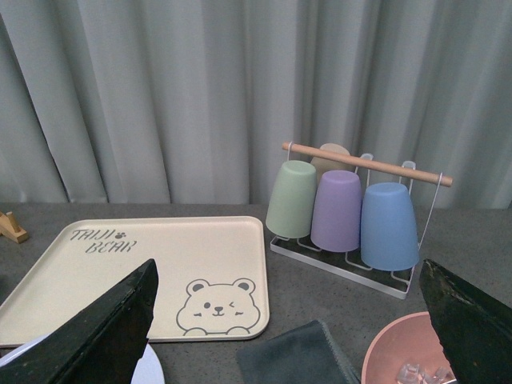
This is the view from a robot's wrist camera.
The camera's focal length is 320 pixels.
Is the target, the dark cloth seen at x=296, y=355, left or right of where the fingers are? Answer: Right
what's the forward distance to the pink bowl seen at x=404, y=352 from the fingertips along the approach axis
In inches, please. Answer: About 5.0 inches
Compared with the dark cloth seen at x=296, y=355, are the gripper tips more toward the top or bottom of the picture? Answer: Top
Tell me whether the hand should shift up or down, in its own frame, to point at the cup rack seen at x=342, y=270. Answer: Down
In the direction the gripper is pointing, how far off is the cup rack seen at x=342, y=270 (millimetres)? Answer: About 301 millimetres
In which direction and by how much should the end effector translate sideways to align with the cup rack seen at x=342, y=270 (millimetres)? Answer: Right by 127 millimetres
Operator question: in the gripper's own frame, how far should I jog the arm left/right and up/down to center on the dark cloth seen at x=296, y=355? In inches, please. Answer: Right by 1.5 inches, then down by 11.1 inches
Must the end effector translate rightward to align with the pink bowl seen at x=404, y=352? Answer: Yes
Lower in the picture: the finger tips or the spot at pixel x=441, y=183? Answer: The finger tips
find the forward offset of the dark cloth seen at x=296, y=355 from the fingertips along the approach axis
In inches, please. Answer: About 6.0 inches
